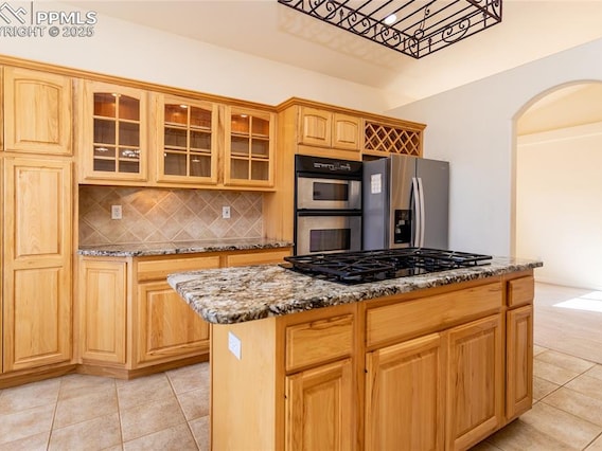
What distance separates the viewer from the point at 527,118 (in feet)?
19.3

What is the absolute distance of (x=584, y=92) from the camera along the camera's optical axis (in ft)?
17.1

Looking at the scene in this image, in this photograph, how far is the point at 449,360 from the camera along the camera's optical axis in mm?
1470

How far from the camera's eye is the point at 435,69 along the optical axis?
4102 millimetres

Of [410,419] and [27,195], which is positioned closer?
[410,419]

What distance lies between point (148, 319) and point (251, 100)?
2.33 meters

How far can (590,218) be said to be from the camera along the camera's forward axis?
536cm

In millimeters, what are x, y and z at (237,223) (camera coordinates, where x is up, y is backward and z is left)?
(17, -3413, 652)

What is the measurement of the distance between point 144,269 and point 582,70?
3.80m

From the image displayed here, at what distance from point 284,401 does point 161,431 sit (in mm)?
1247

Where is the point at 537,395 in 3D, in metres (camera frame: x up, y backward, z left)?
(-1.16, -2.24, -1.62)

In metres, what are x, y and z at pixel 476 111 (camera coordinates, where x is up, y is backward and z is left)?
(1.19, -3.44, -1.84)

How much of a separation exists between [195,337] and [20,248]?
1.35 meters

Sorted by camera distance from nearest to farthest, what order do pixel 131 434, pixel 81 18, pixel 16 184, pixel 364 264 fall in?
pixel 364 264
pixel 131 434
pixel 16 184
pixel 81 18

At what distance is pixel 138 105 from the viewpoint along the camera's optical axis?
262 centimetres

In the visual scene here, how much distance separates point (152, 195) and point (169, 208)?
18 cm

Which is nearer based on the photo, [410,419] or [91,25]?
[410,419]

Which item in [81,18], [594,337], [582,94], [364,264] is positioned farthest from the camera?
[582,94]

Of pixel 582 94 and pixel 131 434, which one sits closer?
pixel 131 434

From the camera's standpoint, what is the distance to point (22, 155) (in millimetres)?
2243

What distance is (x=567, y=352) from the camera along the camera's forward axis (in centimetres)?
294

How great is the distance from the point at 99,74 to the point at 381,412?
2816 millimetres

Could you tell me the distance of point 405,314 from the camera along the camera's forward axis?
1.31 m
